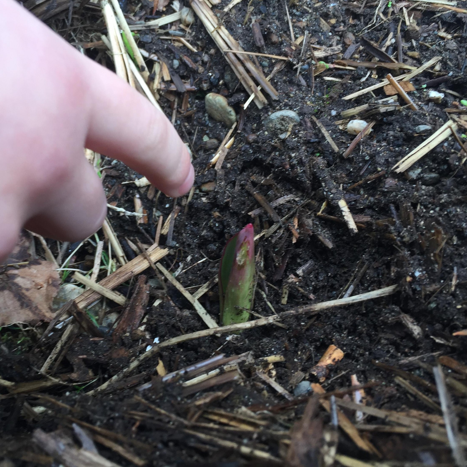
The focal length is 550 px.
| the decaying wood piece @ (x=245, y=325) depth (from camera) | 23.5 cm |
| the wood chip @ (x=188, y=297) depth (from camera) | 26.0 cm |
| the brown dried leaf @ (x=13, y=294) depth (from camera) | 25.7 cm |
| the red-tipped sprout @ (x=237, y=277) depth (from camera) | 24.1 cm |
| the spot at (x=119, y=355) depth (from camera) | 22.9 cm |
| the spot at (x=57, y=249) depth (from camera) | 28.6 cm |
